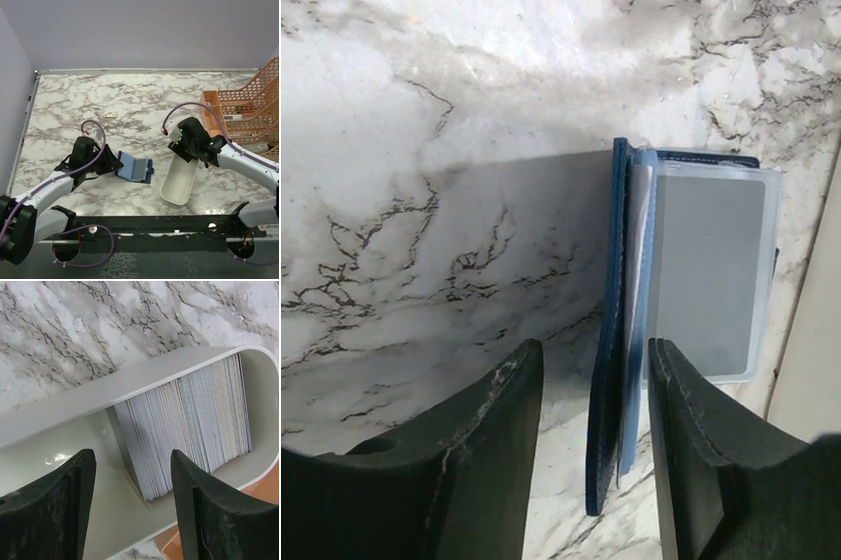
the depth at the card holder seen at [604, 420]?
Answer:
13.7 cm
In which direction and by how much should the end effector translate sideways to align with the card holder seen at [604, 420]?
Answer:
right by 0.2 cm
